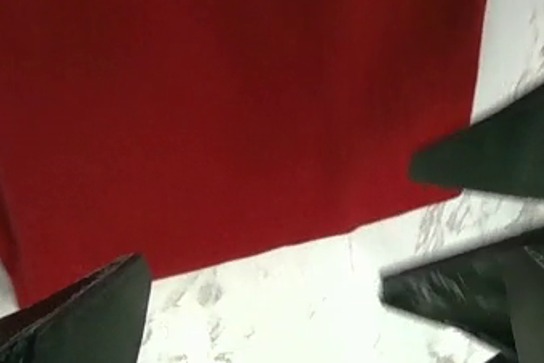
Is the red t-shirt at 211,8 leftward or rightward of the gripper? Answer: left
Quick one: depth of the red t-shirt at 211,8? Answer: 23.7 centimetres
